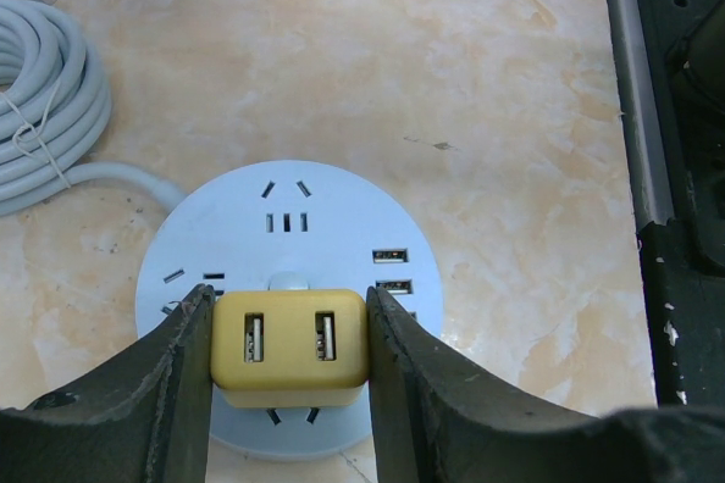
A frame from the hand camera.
Suppose the lens is sharp at the distance of the white power strip. Is the yellow adapter blurry from being in front of the focus or behind the focus? Answer: in front of the focus
If a photographer sorted just the yellow adapter and the white power strip into near and far layers, would the white power strip go in the background or the foreground? Answer: the background
Scrolling through this picture from its lower end, which of the white power strip or the yellow adapter do you come across first? Answer: the yellow adapter
